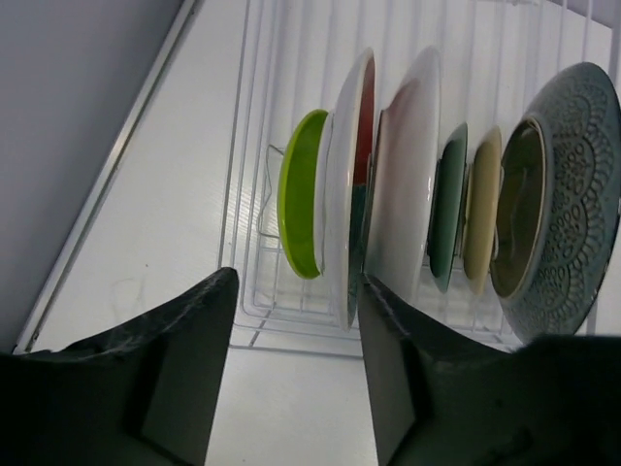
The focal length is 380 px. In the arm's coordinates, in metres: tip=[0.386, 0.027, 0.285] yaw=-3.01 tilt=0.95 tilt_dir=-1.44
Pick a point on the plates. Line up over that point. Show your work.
Plates: at (407, 175)
Spot straight below the gripper: (304, 269)
Gap right in the image ≈ 0.059 m
Gap up in the image ≈ 0.056 m
Image right, in the arm's axes = (cos(yaw), sin(yaw)) = (cos(-3.01), sin(-3.01)) = (-0.991, -0.131)
Image up, in the arm's axes = (-sin(yaw), cos(yaw)) = (0.131, -0.991)
Move = gap right × image right + gap up × image up = 0.059 × (-0.991, -0.131) + 0.056 × (0.131, -0.991) = (-0.051, -0.063) m
New position = tip + move = (0.386, 0.027) + (-0.051, -0.063) = (0.335, -0.036) m
Distance to move = √((-0.051)² + (-0.063)²) = 0.081 m
Lined up before moving (within 0.02 m)? 0.081 ≥ 0.02, so no
